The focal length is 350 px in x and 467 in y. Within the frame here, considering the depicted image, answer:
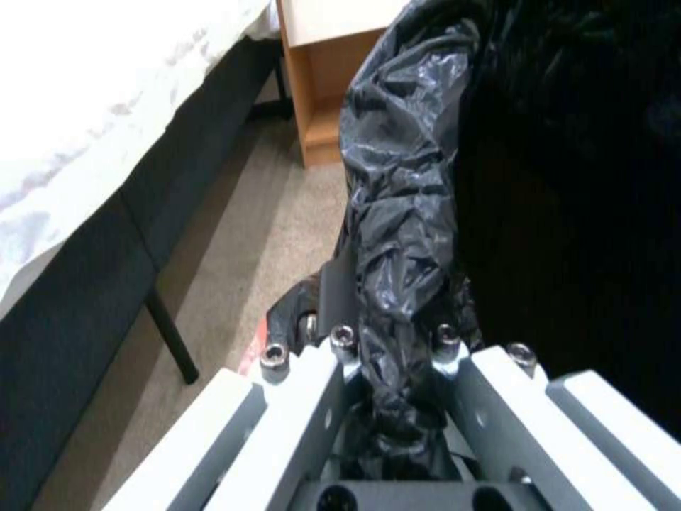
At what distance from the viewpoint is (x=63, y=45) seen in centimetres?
31.7

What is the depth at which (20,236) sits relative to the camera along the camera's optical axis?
0.287 metres

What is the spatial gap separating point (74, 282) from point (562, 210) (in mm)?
447

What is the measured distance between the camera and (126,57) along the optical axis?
389mm

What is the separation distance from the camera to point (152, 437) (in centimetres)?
56.3

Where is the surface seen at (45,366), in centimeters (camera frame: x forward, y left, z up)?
(33.7, 29.0, -8.3)

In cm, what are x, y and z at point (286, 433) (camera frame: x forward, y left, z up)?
(7.1, 1.1, -2.7)

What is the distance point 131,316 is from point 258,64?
659mm

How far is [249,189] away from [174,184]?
1.595ft

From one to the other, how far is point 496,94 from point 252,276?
683 mm

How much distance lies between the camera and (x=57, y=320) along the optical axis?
1.145 feet

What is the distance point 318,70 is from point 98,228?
3.039ft

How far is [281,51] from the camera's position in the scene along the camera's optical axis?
1.096m

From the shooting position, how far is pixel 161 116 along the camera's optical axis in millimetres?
454

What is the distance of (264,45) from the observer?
98.1 centimetres

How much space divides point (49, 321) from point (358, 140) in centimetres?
38.0

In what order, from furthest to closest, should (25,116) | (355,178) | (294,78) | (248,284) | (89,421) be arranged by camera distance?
(294,78) > (248,284) > (89,421) > (25,116) > (355,178)

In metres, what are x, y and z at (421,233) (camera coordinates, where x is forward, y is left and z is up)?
(0.098, -0.023, 0.005)

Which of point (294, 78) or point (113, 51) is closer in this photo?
point (113, 51)

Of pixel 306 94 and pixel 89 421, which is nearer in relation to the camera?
pixel 89 421

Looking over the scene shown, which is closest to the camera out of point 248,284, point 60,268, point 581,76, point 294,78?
point 581,76

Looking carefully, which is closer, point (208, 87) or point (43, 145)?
point (43, 145)

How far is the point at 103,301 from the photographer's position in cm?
40.5
